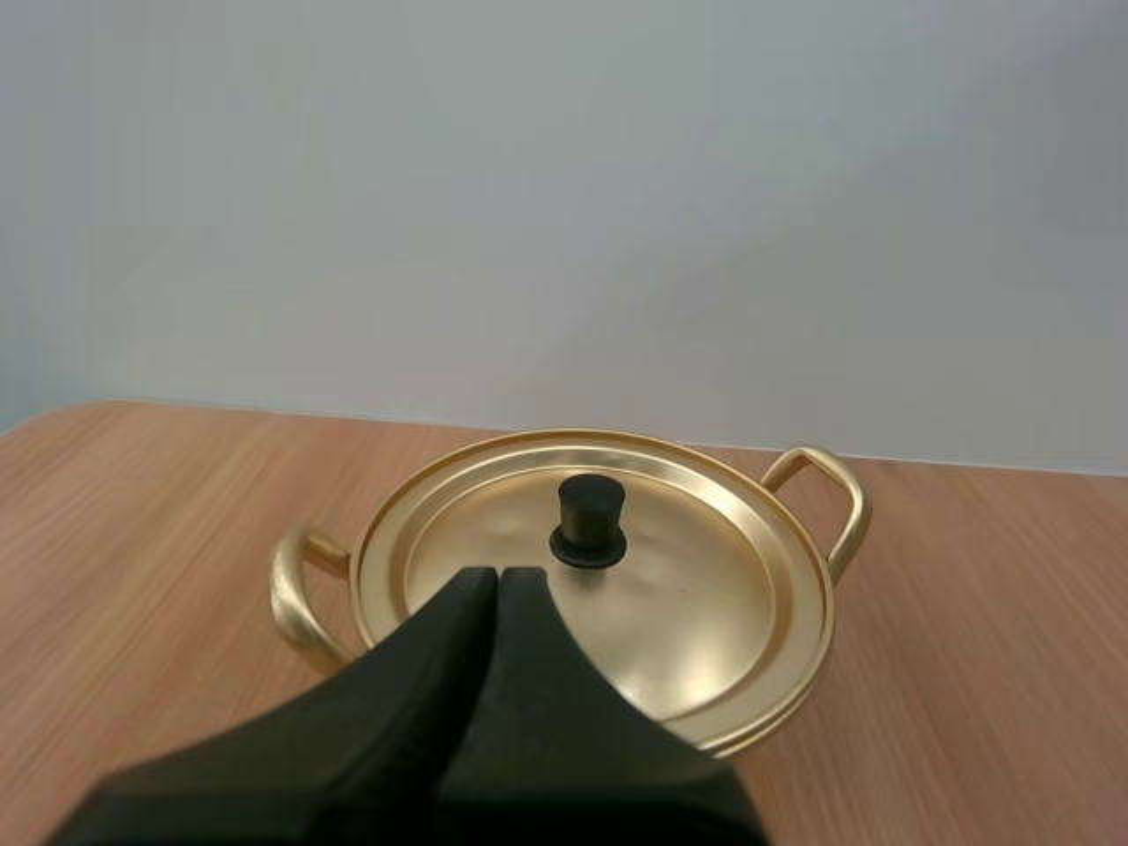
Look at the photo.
Question: Estimate the actual length of the knob.
A) 4.3 centimetres
B) 6.1 centimetres
C) 3.0 centimetres
Answer: C

Question: Do you know how wide the knob is?
A) 1.9 centimetres
B) 3.8 centimetres
Answer: A

Question: Estimate the true distance between the lid at pixel x=688, y=601 and the knob at pixel x=591, y=515.
A) 11.0 centimetres
B) 6.6 centimetres
C) 3.9 centimetres
D) 18.3 centimetres
Answer: C

